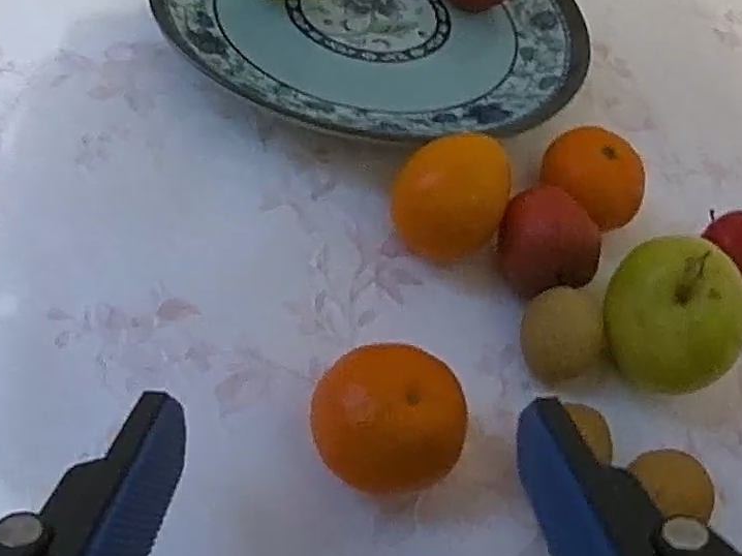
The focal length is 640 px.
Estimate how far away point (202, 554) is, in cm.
13.3
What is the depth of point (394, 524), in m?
0.144
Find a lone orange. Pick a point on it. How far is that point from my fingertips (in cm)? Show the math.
Where the fingertips would meet: pixel (345, 406), depth ≈ 13.1 cm
Lone orange: pixel (389, 417), depth ≈ 12.7 cm
Forward = object depth - fingertip depth = 12.7 - 13.1 = -0.4 cm
Right of the fingertips ≈ 0.9 cm
Down from the fingertips ≈ 0.1 cm
Total distance = √(forward² + right² + down²) = √((-0.4)² + 0.9² + 0.1²) = 1.0 cm
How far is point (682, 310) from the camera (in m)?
0.145
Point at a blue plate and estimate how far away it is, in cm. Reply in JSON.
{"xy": [507, 94], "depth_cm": 22.3}
